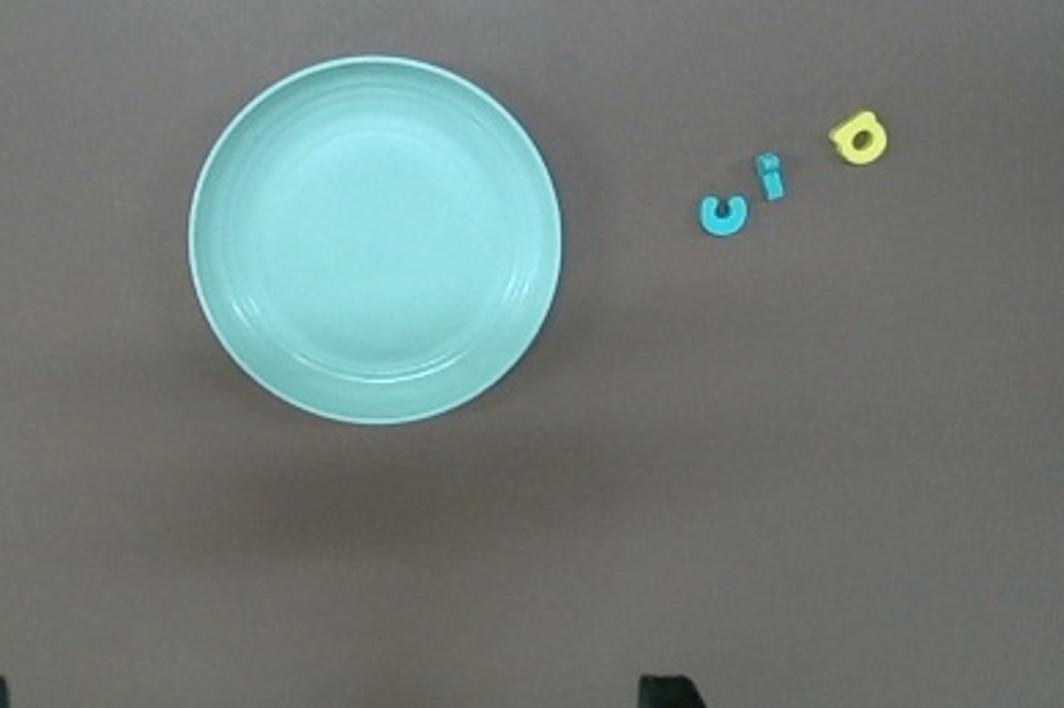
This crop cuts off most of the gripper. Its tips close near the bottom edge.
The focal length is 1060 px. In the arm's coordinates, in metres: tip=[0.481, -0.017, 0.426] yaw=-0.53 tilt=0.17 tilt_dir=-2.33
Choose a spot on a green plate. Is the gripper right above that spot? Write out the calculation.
Green plate: at (376, 220)
Going straight down, the gripper lands at: (403, 218)
Error right in the image ≈ -0.015 m
Error up in the image ≈ -0.001 m
Image right, in the arm's axes = (cos(yaw), sin(yaw)) = (cos(-0.53), sin(-0.53)) = (0.863, -0.506)
Image up, in the arm's axes = (-sin(yaw), cos(yaw)) = (0.506, 0.863)
Move = error right × image right + error up × image up = -0.015 × (0.863, -0.506) + (-0.001) × (0.506, 0.863) = (-0.013, 0.007) m
New position = tip + move = (0.481, -0.017) + (-0.013, 0.007) = (0.468, -0.010) m
Length of the move = √((-0.013)² + 0.007²) = 0.015 m
Lined up (within 0.02 m)? 0.015 < 0.02, so yes
